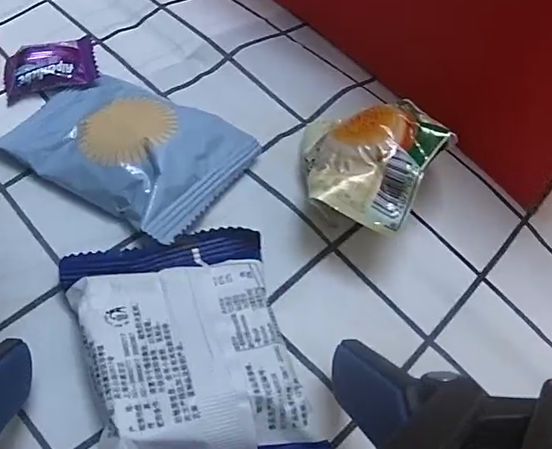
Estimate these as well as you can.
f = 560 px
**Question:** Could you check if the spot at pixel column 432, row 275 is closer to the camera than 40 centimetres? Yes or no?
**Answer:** Yes

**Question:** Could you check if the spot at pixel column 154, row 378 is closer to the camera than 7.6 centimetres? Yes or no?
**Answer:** No

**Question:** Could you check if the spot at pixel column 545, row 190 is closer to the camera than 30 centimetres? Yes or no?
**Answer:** Yes

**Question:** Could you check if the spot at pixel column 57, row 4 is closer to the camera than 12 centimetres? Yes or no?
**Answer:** No

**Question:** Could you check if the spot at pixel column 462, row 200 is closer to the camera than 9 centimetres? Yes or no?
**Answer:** No

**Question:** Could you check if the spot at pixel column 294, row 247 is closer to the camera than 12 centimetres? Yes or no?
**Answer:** No

